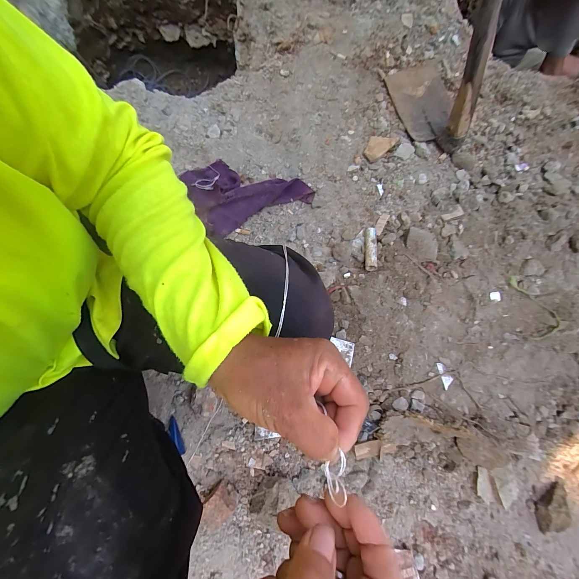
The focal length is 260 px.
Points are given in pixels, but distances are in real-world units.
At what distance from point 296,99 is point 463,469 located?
3.153 ft

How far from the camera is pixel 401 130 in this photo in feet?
2.255

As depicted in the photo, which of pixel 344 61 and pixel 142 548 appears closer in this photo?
pixel 142 548

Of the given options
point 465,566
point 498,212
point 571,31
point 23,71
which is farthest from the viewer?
point 571,31

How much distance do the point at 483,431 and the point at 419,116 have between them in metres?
0.765

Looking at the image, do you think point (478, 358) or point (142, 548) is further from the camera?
point (478, 358)

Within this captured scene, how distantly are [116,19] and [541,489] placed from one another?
2331 mm

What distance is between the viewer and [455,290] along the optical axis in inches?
23.83

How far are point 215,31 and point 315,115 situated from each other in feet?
3.694

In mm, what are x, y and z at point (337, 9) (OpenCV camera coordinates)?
(136, -787, 744)

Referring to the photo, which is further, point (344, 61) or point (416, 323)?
point (344, 61)

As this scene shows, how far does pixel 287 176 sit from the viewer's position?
0.670 m

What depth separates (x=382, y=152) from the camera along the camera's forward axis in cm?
67.6

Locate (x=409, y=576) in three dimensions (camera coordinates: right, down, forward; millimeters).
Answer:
(232, 554, 512)

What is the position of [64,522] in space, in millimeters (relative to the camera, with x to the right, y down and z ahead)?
(-166, 172, 195)

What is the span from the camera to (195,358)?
0.180 metres

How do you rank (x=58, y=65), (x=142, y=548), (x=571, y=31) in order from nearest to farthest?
(x=58, y=65) < (x=142, y=548) < (x=571, y=31)

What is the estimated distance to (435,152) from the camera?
686 millimetres

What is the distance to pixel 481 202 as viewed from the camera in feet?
2.126

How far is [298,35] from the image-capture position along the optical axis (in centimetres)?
71.7

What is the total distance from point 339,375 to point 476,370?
550 mm

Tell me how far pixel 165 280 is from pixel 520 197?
0.830 m

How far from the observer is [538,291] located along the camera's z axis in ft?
1.989
